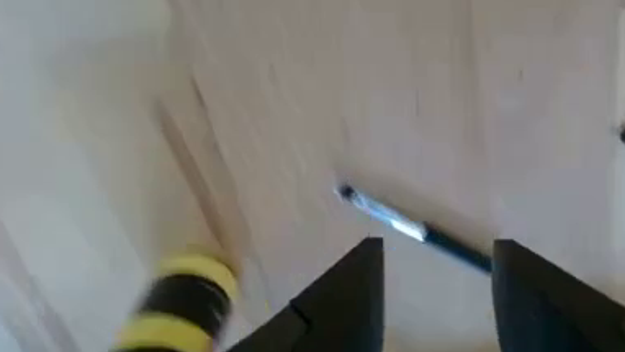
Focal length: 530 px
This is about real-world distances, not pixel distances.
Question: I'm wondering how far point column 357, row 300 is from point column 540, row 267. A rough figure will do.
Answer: 3 centimetres

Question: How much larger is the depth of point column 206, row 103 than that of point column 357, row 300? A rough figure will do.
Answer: 12 centimetres

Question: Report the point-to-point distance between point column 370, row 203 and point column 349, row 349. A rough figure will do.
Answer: 14 centimetres

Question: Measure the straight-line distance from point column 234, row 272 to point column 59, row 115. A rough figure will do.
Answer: 9 centimetres

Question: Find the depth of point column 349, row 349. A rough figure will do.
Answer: 6 centimetres

